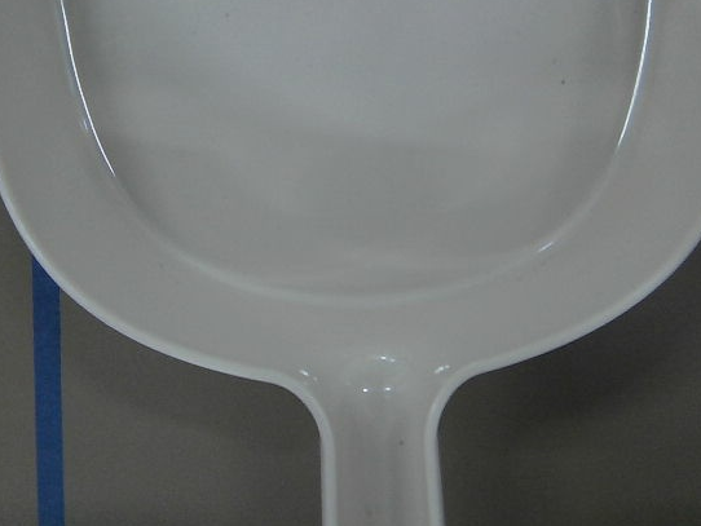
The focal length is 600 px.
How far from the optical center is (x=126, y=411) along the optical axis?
0.221 meters

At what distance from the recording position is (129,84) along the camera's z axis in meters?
0.209

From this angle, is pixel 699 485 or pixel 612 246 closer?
pixel 612 246

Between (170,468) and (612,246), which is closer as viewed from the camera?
(612,246)

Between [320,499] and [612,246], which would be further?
[320,499]

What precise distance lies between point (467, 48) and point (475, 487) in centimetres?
15.7

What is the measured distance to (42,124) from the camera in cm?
20.0

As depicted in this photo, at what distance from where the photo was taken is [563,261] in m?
0.203

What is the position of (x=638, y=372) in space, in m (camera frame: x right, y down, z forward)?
(0.103, 0.039, 0.217)

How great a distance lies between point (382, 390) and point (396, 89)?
10.2 centimetres

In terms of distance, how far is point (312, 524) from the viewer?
22.3cm

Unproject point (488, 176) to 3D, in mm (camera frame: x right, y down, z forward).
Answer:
(48, -30, 209)

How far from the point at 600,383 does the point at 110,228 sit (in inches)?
7.09

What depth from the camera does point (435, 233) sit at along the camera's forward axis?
210mm

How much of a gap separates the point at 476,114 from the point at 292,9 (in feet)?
0.239

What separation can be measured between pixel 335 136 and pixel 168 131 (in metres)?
0.058

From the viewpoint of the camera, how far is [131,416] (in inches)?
8.71

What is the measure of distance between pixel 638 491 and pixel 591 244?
95 mm

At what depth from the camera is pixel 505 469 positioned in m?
0.221

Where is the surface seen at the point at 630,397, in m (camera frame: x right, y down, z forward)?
(0.101, 0.048, 0.218)

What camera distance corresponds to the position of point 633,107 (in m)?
0.206
